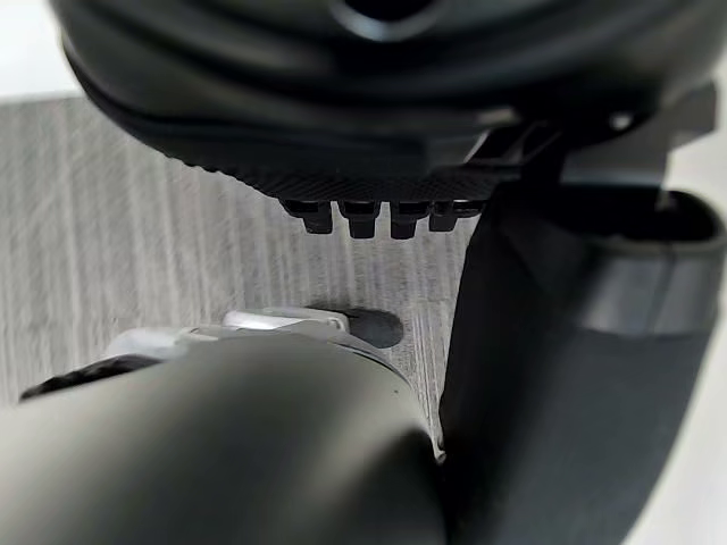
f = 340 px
- Am I right that the spot at (426,141) is closer to the camera than the spot at (390,346), or not? Return a boolean.
- true
- From the viewpoint of this shot, is the spot at (256,277) under 81 cm away? Return a boolean.
- true
- Taking the spot at (606,442) as the closer one, how much farther is the spot at (344,209), in cm?
- 5.9 cm
- Estimate how far the spot at (259,184) lies from the spot at (344,209) in the physical scene. Report lengths in cm.
- 4.1 cm
- Of the spot at (428,311) and the spot at (259,184), is the latter farther from the camera? Return a boolean.
- false
- Between the spot at (606,442) and the spot at (426,141), how far is it, in cm?
- 5.4 cm
- What's the distance between the spot at (428,311) and the spot at (390,346), in cm?
- 9.1 cm
